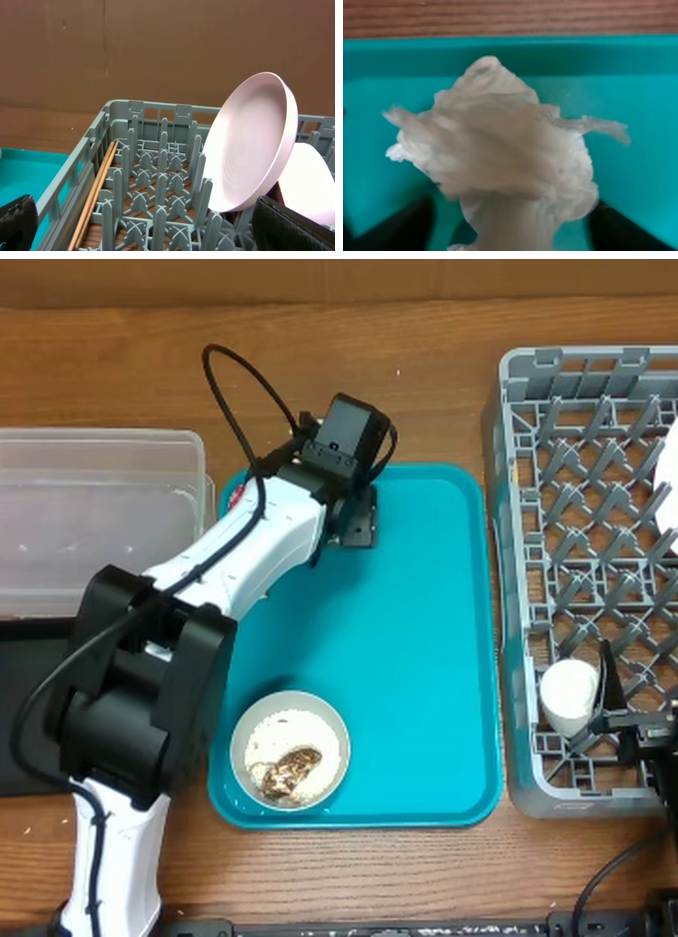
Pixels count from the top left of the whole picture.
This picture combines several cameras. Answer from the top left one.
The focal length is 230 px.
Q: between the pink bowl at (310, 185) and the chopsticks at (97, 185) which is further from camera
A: The chopsticks.
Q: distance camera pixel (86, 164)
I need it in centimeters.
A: 29.9 centimeters.
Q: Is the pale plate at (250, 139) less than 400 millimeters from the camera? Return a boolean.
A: True
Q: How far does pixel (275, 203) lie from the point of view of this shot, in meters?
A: 0.087 meters.
